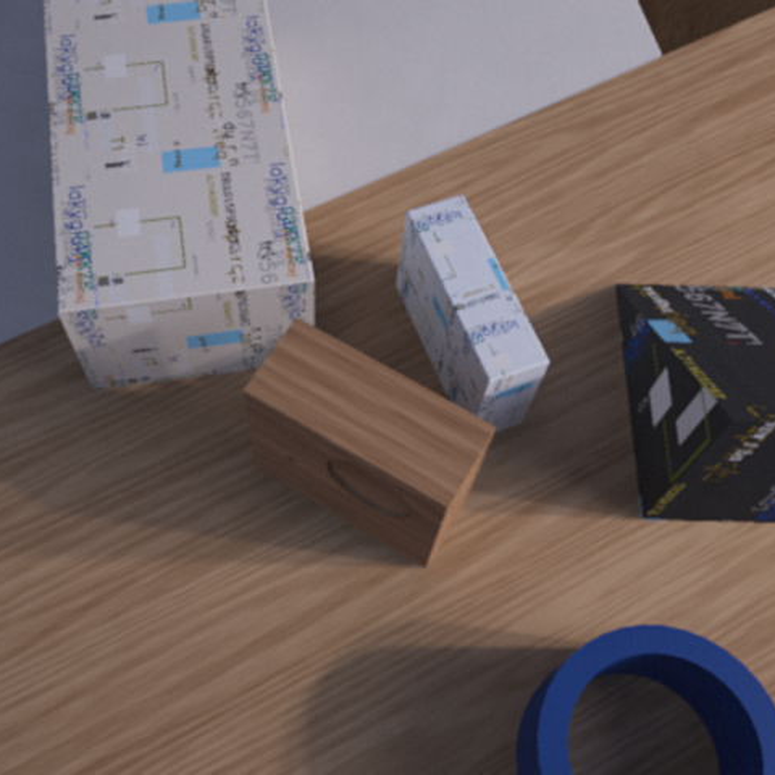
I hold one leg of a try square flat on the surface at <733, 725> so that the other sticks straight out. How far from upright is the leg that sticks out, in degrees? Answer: 90°
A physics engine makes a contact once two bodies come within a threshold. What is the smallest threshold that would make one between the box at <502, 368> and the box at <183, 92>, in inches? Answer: 1.9in
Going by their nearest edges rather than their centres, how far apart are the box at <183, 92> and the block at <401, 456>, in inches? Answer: 0.9in
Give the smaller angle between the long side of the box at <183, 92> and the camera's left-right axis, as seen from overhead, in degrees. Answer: 80°
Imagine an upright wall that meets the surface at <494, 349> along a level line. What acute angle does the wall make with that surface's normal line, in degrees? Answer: 0°
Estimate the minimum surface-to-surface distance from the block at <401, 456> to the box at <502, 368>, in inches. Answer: 1.0in
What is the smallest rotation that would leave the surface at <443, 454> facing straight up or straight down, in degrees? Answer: 0°
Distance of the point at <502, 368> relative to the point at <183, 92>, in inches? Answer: 8.0in
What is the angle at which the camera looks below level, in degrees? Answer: 64°
